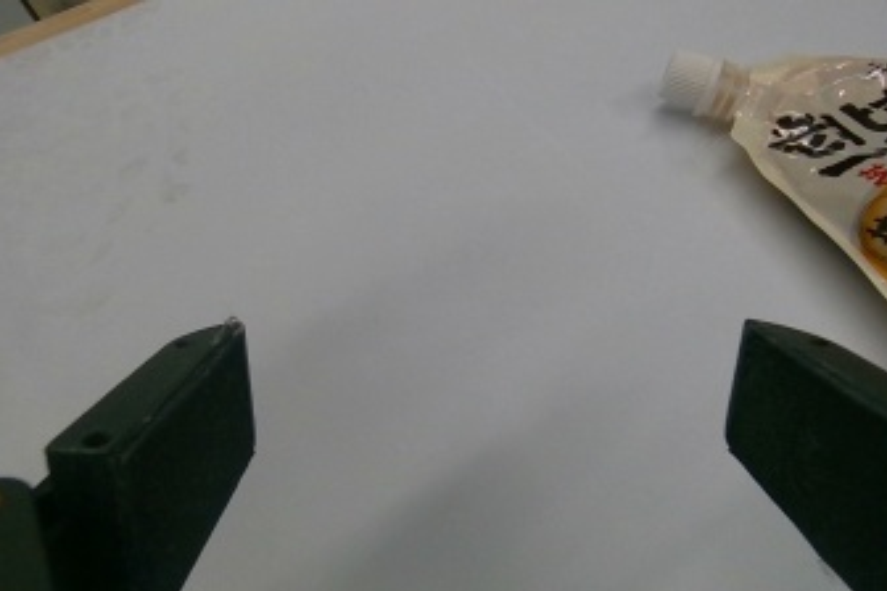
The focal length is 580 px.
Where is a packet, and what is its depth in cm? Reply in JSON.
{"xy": [856, 130], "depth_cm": 19.1}
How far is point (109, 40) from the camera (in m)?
0.313
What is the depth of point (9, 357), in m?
0.191
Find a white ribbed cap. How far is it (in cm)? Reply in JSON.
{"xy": [690, 85], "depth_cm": 20.4}
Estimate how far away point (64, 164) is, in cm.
25.2
